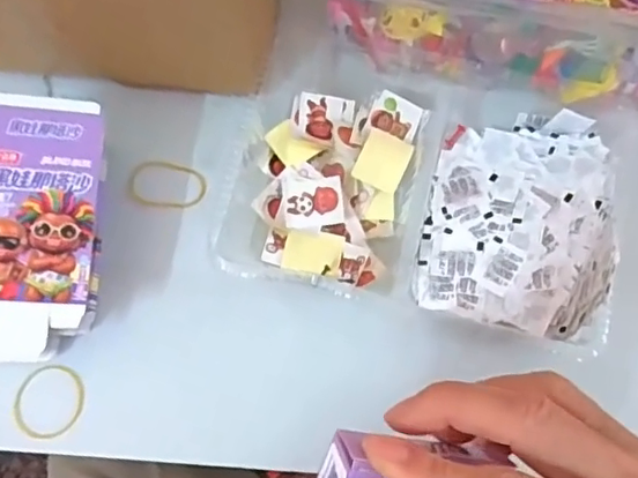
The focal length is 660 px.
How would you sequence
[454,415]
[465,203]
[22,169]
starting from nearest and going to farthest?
[454,415], [22,169], [465,203]

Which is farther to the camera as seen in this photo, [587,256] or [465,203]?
[465,203]

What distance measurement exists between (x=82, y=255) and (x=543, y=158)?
0.291 m

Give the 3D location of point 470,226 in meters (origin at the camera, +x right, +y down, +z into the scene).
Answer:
(0.097, -0.008, 0.419)

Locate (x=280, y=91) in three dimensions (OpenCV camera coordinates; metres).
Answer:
(-0.027, -0.103, 0.457)

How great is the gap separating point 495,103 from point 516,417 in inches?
12.35

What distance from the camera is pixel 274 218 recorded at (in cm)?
42.2

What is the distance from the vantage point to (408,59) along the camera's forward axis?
45.3 cm

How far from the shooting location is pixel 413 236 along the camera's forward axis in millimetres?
427

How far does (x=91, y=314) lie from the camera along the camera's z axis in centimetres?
42.2

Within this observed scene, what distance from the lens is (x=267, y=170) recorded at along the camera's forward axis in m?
0.429

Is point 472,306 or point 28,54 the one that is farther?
point 28,54

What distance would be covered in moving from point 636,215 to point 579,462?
28.4cm

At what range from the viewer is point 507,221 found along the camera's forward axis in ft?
1.352

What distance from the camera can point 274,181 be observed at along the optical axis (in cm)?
42.9

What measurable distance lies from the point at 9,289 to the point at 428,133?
270 millimetres

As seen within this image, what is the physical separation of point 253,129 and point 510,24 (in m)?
0.171

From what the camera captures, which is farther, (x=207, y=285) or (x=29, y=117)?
(x=207, y=285)

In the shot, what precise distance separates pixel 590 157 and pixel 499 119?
0.073 m

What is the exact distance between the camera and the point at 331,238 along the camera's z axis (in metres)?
0.422

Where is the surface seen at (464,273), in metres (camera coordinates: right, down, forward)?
(0.092, 0.022, 0.414)

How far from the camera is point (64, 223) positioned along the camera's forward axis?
37.9 cm

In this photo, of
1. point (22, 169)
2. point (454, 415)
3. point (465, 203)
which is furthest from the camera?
point (465, 203)
